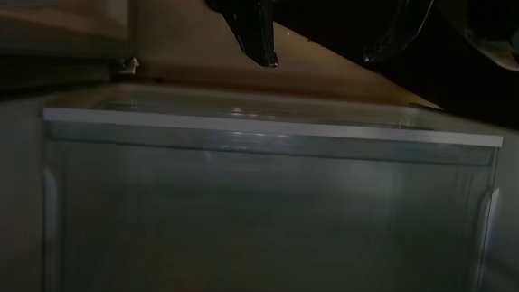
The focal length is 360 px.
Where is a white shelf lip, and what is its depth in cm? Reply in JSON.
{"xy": [52, 114], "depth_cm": 30.2}
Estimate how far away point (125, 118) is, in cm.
31.2
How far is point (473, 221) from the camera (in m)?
0.386
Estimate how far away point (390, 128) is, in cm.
36.1
